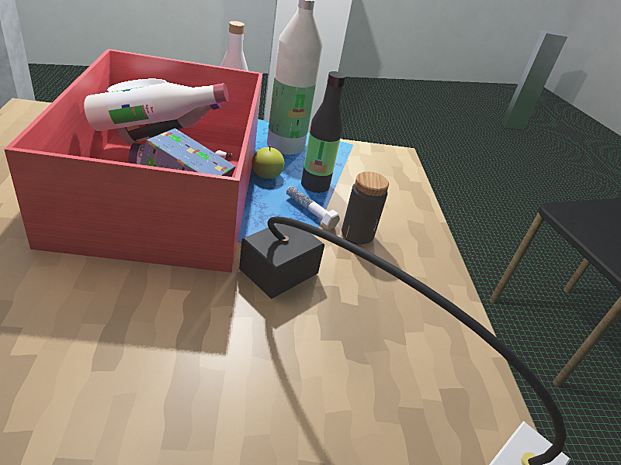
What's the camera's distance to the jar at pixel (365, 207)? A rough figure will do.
about 80 cm

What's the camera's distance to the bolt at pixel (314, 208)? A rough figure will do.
about 88 cm

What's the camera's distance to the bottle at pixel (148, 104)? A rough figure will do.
about 78 cm

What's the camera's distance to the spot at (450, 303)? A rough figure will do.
about 46 cm

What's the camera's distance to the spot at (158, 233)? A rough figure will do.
about 70 cm

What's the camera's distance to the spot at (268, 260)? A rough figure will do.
about 69 cm

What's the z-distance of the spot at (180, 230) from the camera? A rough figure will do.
about 70 cm

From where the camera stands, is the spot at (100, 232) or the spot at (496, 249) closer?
the spot at (100, 232)

